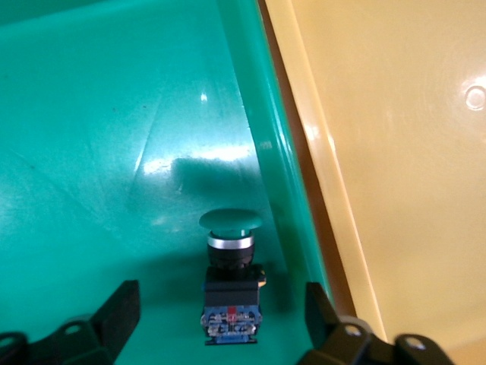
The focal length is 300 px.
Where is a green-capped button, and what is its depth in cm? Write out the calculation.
Position in the image: (230, 223)
Edges: (200, 223), (261, 223)
Apparent span = 261 − 200 = 61 px
Physical span ≈ 4.1 cm
Distance from the camera = focal length × physical span / apparent span = 300 × 4.1 / 61 = 20.2 cm
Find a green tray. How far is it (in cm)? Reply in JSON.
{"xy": [144, 122], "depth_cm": 19.5}
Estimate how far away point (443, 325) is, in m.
0.21
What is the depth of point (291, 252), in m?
0.20
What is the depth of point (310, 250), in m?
0.18
